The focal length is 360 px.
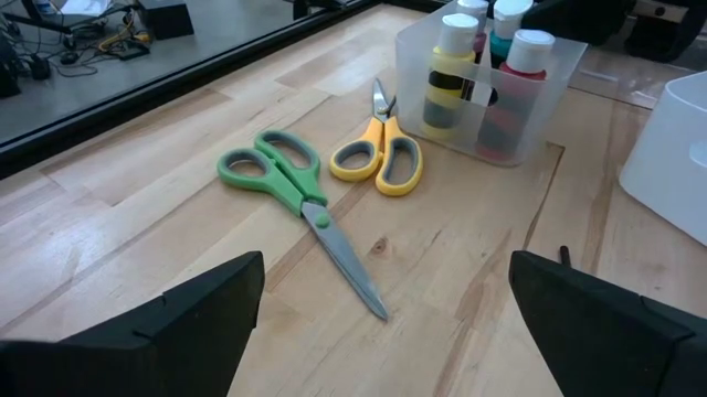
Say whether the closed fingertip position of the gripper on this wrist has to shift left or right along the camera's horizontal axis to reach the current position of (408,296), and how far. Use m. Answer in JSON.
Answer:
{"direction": "right", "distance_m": 0.021}

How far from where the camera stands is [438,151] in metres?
0.327

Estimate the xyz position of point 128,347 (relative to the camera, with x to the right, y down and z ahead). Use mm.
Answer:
(-34, 22, 53)

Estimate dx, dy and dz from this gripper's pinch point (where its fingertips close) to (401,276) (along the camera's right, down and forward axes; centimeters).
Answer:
(1.9, 2.9, 12.1)

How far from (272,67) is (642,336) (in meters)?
0.454

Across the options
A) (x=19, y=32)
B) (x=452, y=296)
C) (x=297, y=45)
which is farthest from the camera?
(x=19, y=32)

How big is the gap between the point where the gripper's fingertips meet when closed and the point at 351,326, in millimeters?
110

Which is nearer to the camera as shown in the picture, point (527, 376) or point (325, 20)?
point (527, 376)

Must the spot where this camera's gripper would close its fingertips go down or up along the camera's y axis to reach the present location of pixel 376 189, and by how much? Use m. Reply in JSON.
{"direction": "up", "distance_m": 0.030}

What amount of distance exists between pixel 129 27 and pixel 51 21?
1.767 feet

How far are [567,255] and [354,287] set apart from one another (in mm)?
148

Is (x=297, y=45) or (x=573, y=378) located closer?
(x=573, y=378)

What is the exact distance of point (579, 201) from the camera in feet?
0.933

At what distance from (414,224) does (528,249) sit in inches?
3.15

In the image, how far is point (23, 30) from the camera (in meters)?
2.817

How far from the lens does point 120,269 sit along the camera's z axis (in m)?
0.227

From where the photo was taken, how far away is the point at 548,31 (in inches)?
10.89

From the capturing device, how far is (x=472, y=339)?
20.1 cm

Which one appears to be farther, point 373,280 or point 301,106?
point 301,106

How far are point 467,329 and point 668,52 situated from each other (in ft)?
0.852

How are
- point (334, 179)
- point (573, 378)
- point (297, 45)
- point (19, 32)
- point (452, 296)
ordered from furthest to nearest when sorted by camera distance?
point (19, 32), point (297, 45), point (334, 179), point (452, 296), point (573, 378)

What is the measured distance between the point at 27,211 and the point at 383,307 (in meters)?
0.269

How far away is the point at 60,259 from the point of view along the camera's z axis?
0.231 metres

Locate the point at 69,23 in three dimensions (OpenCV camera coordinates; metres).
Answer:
(-2.291, -1.424, 2.820)

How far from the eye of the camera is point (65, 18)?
2862 millimetres

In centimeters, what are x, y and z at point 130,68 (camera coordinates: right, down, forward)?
(-160.9, -95.1, 252.2)

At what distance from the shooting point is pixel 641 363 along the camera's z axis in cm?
6.4
